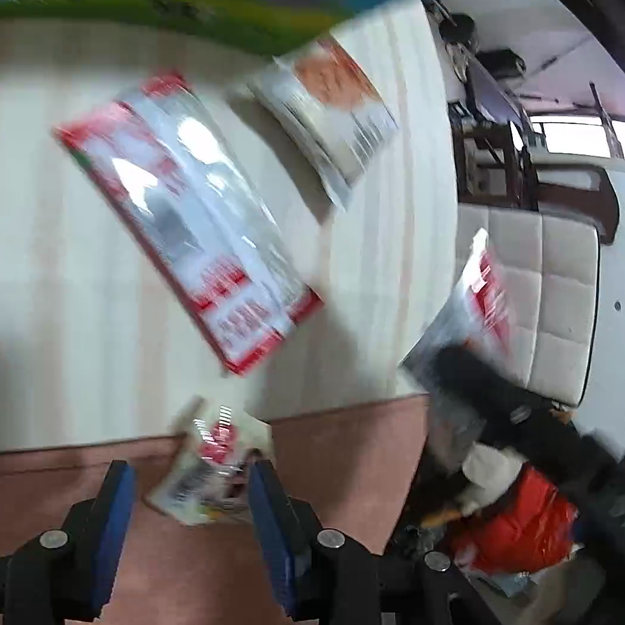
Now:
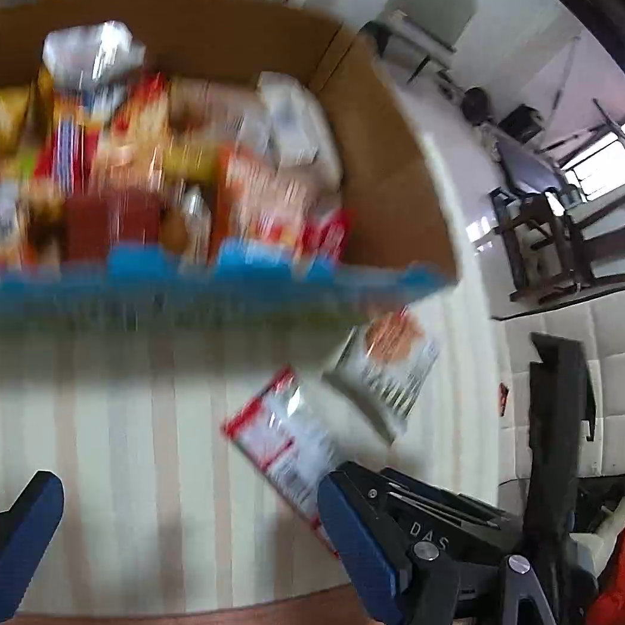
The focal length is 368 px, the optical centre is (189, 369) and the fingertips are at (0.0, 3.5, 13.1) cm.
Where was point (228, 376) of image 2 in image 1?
[82, 74]
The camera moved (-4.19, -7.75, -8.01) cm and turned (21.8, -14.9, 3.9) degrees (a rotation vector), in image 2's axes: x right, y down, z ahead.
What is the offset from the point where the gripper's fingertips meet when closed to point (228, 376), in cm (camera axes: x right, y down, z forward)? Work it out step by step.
In image 1: (82, 74)
Lens distortion: too large to triangulate
Depth ≈ 23.8 cm
Right of the camera = (x − centre x) × depth ÷ focal length = (228 − 189) × 23.8 ÷ 368 = 2.5 cm
Down from the camera = (y − centre y) × depth ÷ focal length = (376 − 369) × 23.8 ÷ 368 = 0.5 cm
Offset = (right, down, depth) − fingertips = (2.5, 0.5, 23.8) − (0.0, 3.5, 13.1) = (2.5, -3.0, 10.7) cm
Is that point where the fingertips would close? no
